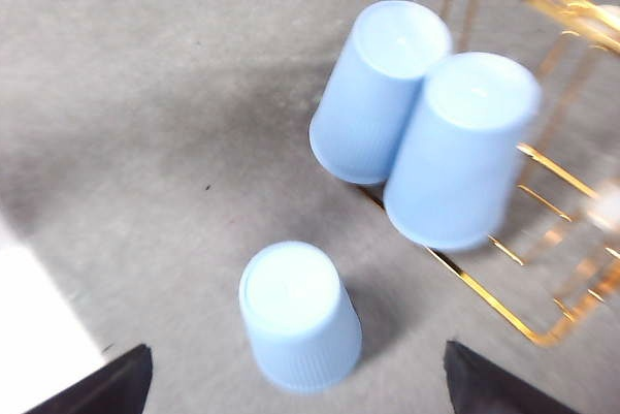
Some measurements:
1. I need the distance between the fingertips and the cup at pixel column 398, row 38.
8.5 in.
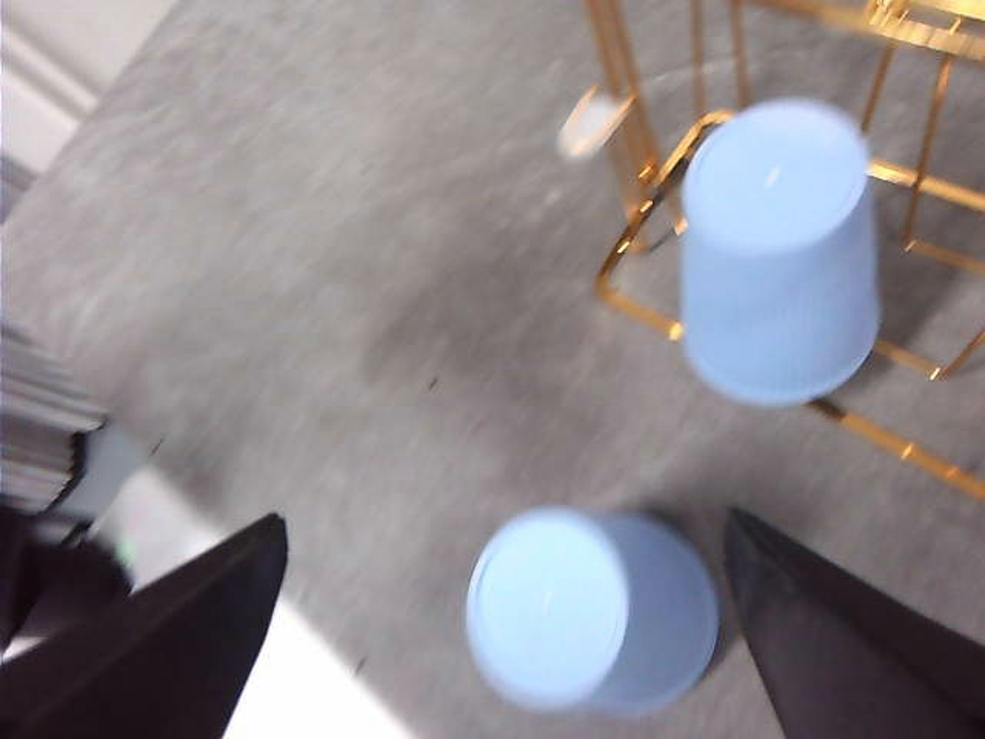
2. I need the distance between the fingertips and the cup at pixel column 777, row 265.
5.8 in.
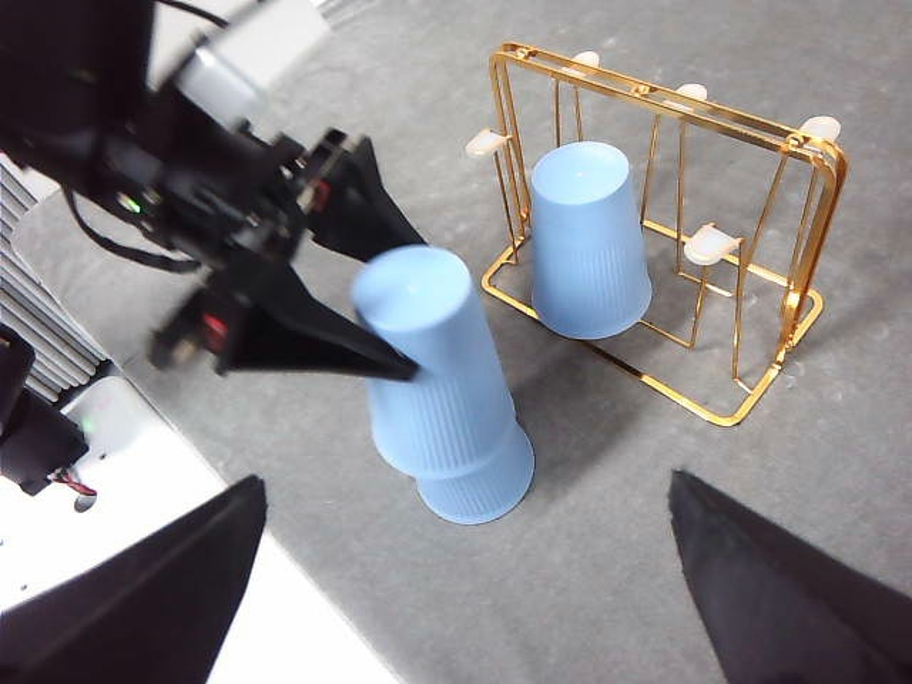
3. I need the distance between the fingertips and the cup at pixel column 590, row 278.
11.3 in.
